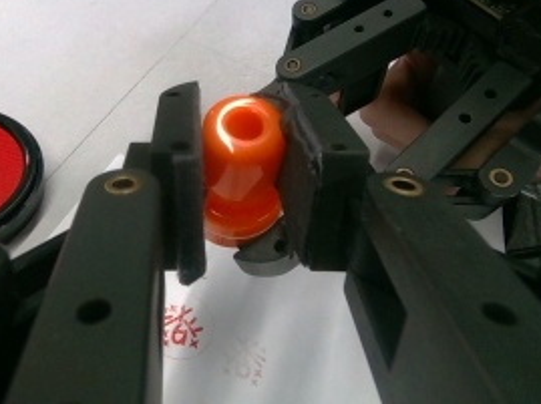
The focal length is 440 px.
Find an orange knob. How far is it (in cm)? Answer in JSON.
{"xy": [242, 135], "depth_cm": 9.9}
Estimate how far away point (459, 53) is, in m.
0.134
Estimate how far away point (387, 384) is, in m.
0.067
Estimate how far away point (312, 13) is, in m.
0.141
